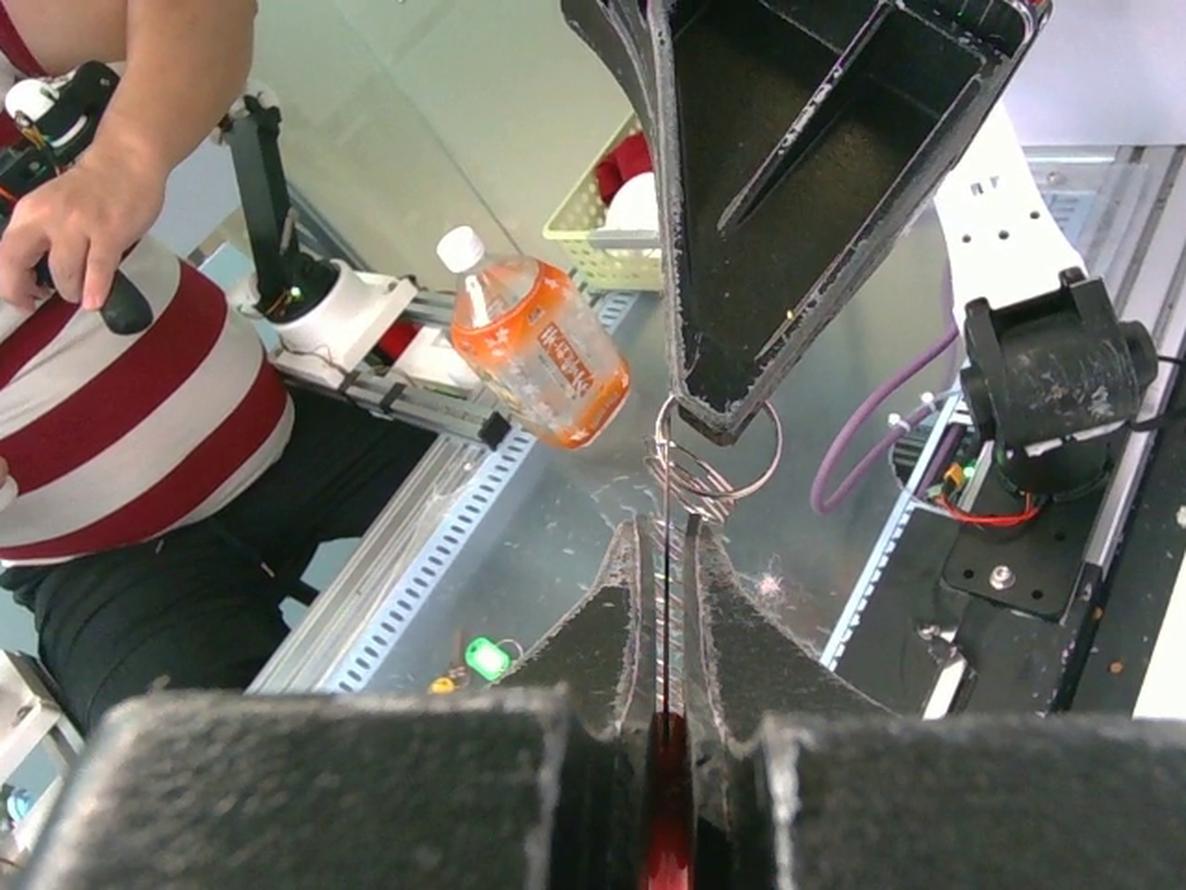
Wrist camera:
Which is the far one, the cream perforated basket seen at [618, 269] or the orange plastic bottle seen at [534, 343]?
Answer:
the cream perforated basket
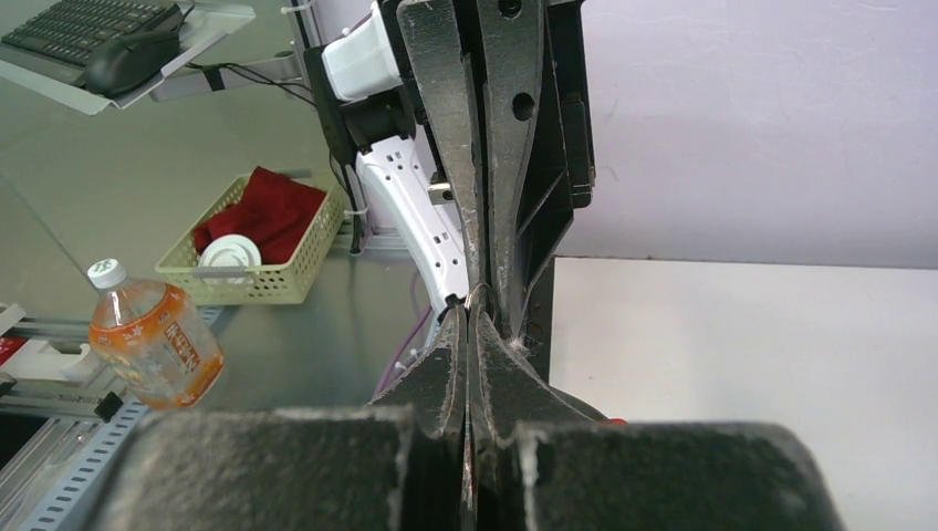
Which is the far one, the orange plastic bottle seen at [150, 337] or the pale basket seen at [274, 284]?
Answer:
the pale basket
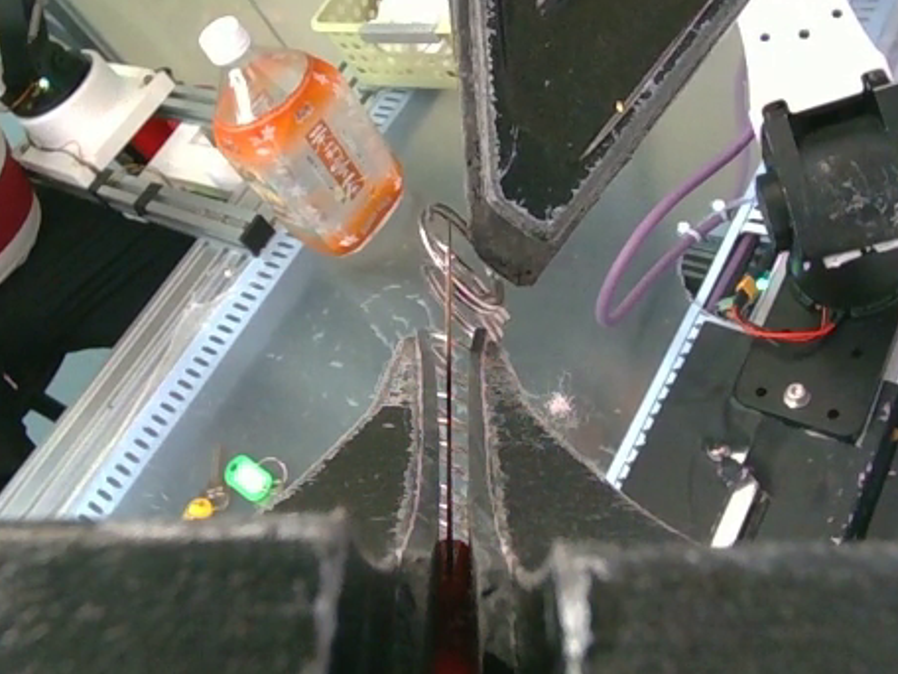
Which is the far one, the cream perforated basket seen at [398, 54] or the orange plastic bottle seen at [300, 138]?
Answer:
the cream perforated basket
